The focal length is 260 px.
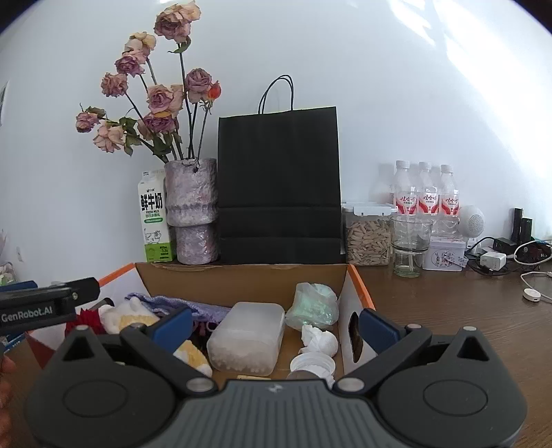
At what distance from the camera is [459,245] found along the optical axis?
44.0 cm

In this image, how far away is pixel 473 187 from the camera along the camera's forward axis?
1.713 feet

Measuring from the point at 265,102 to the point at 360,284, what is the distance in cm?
50.9

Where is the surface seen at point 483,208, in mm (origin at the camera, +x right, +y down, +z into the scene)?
(569, -112, 529)

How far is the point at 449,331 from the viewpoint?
0.264 meters

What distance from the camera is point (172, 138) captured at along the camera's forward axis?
0.488 m

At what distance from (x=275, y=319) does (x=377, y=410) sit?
0.736 ft

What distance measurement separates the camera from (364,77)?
0.504 metres

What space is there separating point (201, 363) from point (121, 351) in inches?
5.30

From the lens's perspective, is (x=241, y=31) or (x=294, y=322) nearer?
(x=294, y=322)

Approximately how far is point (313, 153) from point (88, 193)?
0.776 metres

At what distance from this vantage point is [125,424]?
37 millimetres

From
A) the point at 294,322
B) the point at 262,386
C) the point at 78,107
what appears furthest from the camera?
the point at 78,107

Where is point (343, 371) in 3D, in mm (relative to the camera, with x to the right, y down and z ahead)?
(66, 120, 225)

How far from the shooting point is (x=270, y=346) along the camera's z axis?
0.230 metres

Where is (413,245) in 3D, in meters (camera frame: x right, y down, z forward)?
(0.265, -0.007, 0.449)

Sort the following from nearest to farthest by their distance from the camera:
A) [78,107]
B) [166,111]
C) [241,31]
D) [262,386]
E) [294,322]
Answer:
1. [262,386]
2. [294,322]
3. [166,111]
4. [241,31]
5. [78,107]

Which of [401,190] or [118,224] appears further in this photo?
[118,224]

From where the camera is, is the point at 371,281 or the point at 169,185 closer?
the point at 371,281

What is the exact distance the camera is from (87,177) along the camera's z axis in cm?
70.1

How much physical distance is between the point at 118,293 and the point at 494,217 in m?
0.885

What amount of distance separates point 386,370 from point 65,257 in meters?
1.203

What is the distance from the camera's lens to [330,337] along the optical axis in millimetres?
257
